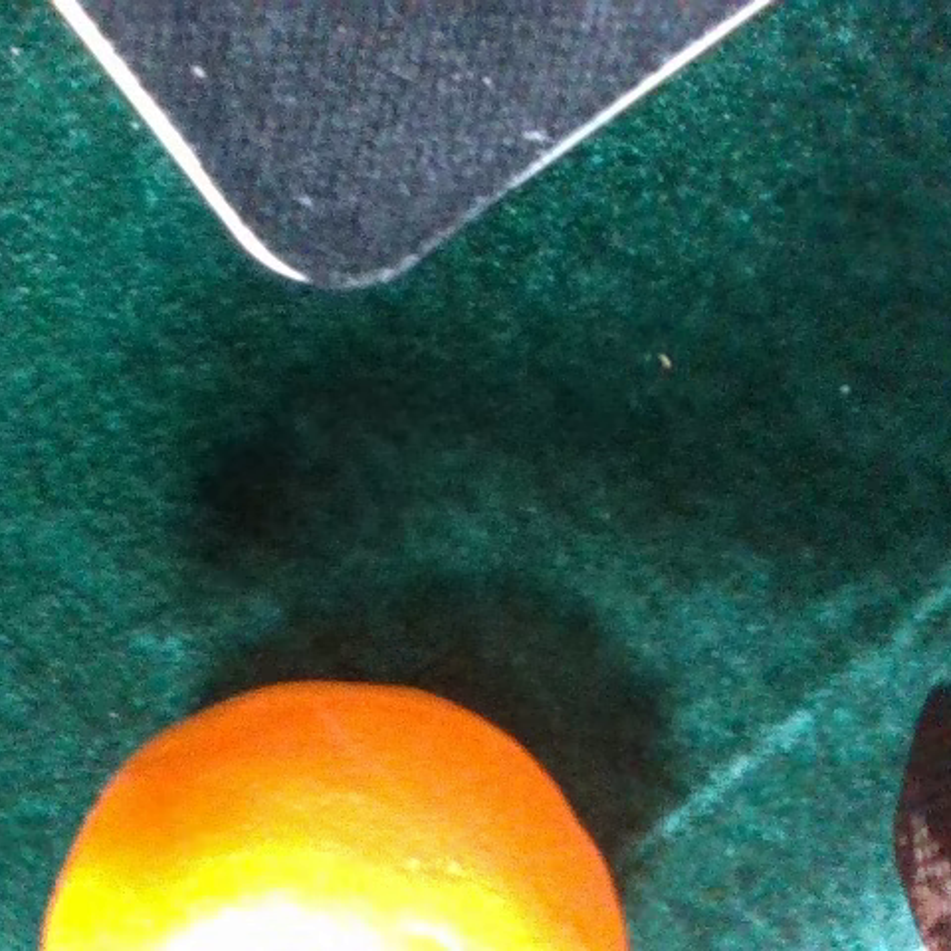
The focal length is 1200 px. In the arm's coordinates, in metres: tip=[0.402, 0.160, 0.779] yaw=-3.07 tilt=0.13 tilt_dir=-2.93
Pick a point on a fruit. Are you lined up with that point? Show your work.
Fruit: pixel (331, 823)
Going straight down, the gripper lands at: (361, 561)
Error right in the image: about -0.009 m
Error up in the image: about -0.010 m
Image right, in the arm's axes = (cos(yaw), sin(yaw)) = (cos(-3.07), sin(-3.07)) = (-0.997, -0.072)
Image up, in the arm's axes = (-sin(yaw), cos(yaw)) = (0.072, -0.997)
Move = error right * image right + error up * image up = -0.009 * (-0.997, -0.072) + (-0.010) * (0.072, -0.997) = (0.008, 0.011) m
Target = tip + move = (0.402, 0.160) + (0.008, 0.011) = (0.410, 0.171) m
Length of the move = sqrt(0.008^2 + 0.011^2) = 0.014 m
Lined up (within 0.02 m)? 0.014 < 0.02, so yes
